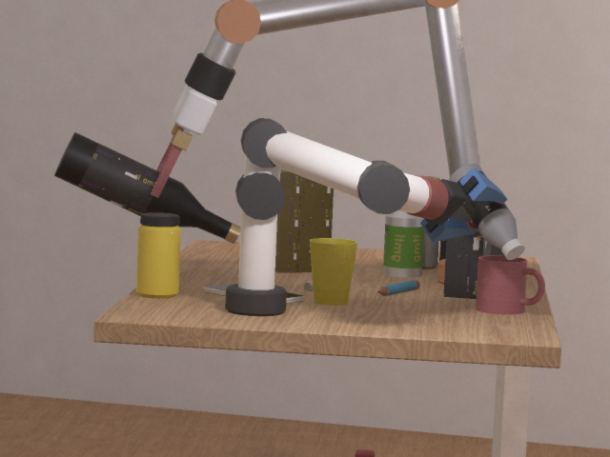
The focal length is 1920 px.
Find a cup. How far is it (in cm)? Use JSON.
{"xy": [332, 269], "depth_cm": 279.7}
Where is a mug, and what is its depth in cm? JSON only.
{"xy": [505, 285], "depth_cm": 278.6}
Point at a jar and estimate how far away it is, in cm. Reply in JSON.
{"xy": [158, 255], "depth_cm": 279.2}
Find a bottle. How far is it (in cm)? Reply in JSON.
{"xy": [135, 187], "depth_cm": 298.5}
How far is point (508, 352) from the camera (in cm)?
254.7
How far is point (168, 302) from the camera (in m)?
2.774
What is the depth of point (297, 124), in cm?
625.4
